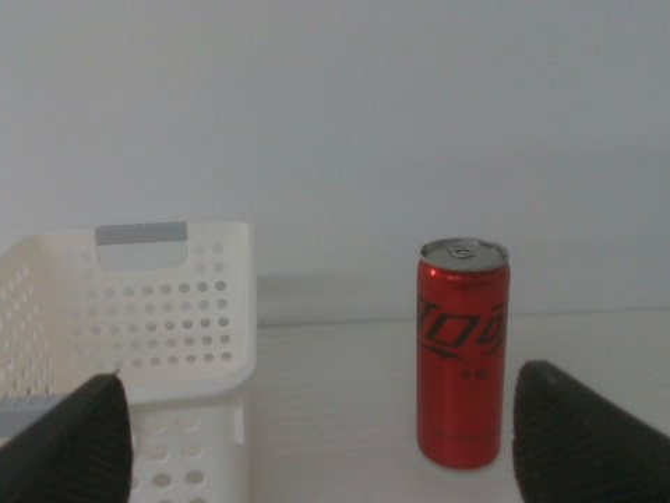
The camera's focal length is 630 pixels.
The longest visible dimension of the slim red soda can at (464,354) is 158 mm.
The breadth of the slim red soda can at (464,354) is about 55 mm.
